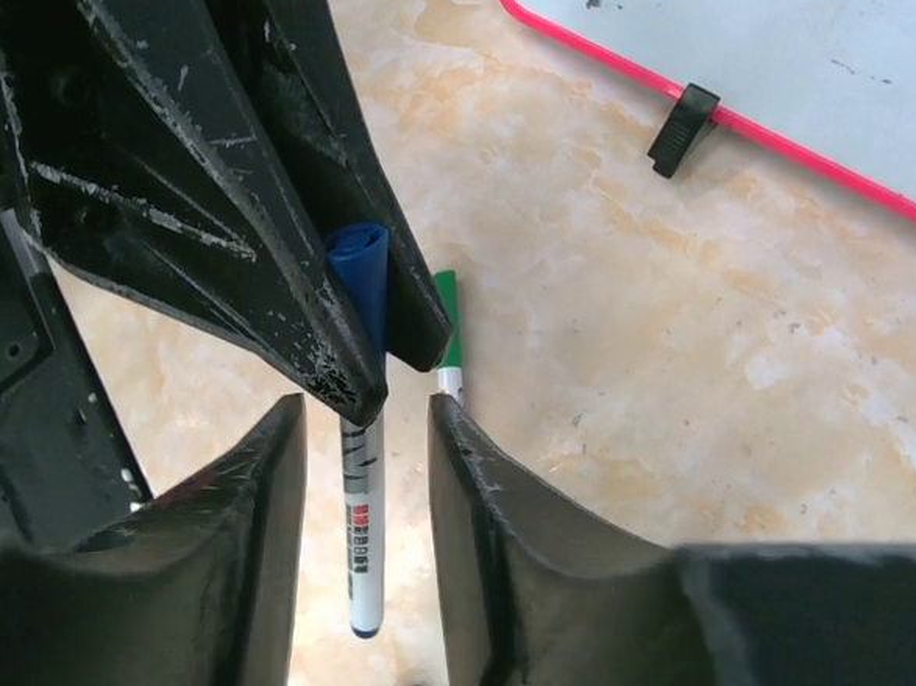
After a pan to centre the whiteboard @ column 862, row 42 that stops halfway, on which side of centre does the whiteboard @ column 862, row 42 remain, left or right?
right
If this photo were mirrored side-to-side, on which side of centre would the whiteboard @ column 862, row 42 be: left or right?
left
